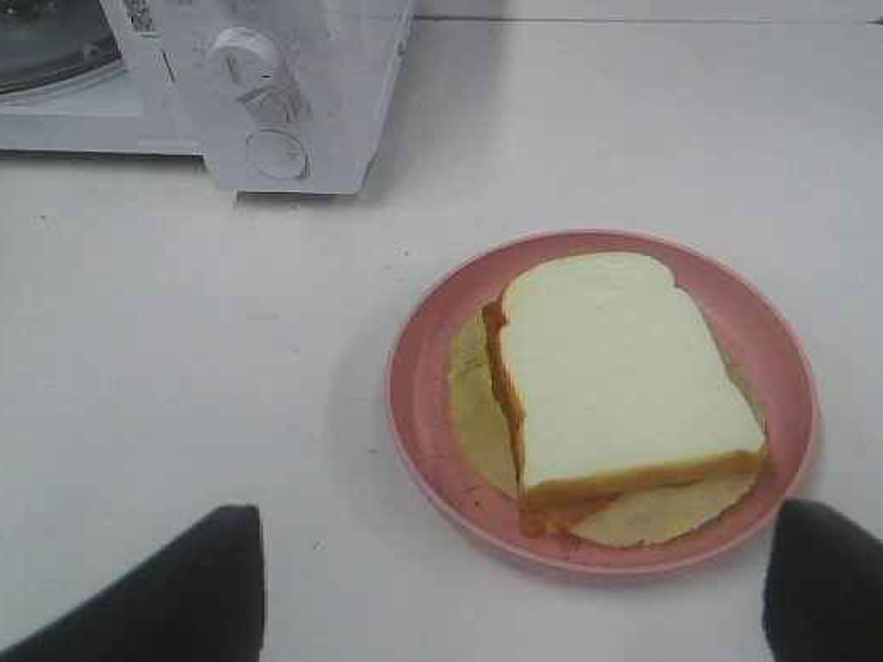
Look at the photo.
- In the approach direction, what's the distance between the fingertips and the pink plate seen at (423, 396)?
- About 11.6in, forward only.
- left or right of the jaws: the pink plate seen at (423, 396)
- Looks like left.
